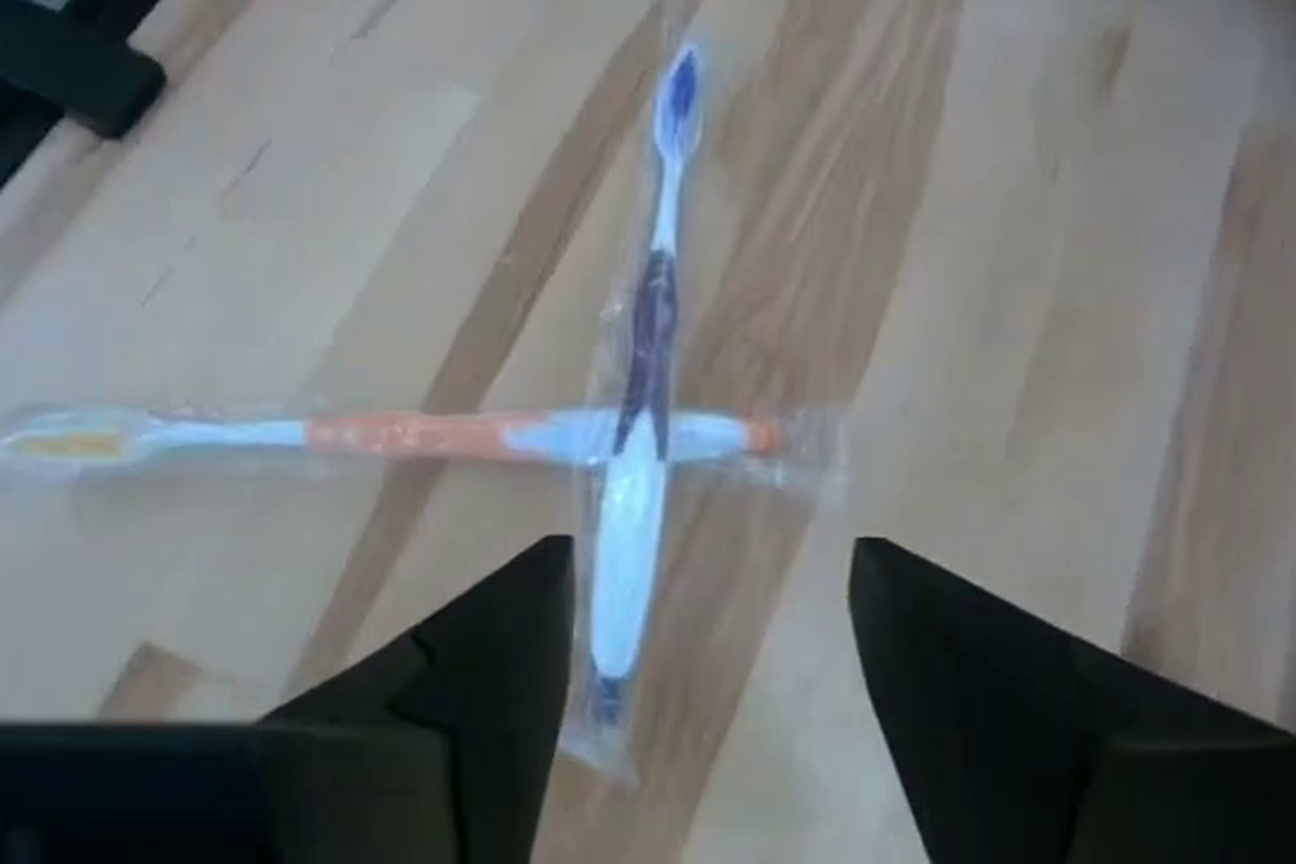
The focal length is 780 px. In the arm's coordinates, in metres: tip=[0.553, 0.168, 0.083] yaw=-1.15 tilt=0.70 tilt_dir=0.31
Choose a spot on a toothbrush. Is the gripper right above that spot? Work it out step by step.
Toothbrush: pixel (627, 548)
Where the gripper would land: (654, 626)
Error right in the picture ≈ -0.007 m
Error up in the picture ≈ 0.015 m
Picture right, in the arm's axes = (cos(yaw), sin(yaw)) = (cos(-1.15), sin(-1.15)) = (0.408, -0.913)
Picture up, in the arm's axes = (-sin(yaw), cos(yaw)) = (0.913, 0.408)
Move = error right × picture right + error up × picture up = -0.007 × (0.408, -0.913) + 0.015 × (0.913, 0.408) = (0.011, 0.013) m
Goal = tip + move = (0.553, 0.168) + (0.011, 0.013) = (0.564, 0.181) m
Distance to move = √(0.011² + 0.013²) = 0.017 m
Lined up (within 0.02 m)? 0.017 < 0.02, so yes
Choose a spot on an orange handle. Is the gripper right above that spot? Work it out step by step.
Orange handle: pixel (404, 433)
Where the gripper would land: (654, 626)
Error right in the picture ≈ -0.064 m
Error up in the picture ≈ 0.047 m
Picture right, in the arm's axes = (cos(yaw), sin(yaw)) = (cos(-1.15), sin(-1.15)) = (0.408, -0.913)
Picture up, in the arm's axes = (-sin(yaw), cos(yaw)) = (0.913, 0.408)
Move = error right × picture right + error up × picture up = -0.064 × (0.408, -0.913) + 0.047 × (0.913, 0.408) = (0.017, 0.078) m
Goal = tip + move = (0.553, 0.168) + (0.017, 0.078) = (0.570, 0.246) m
Distance to move = √(0.017² + 0.078²) = 0.080 m
Lined up (within 0.02 m)? 0.080 ≥ 0.02, so no
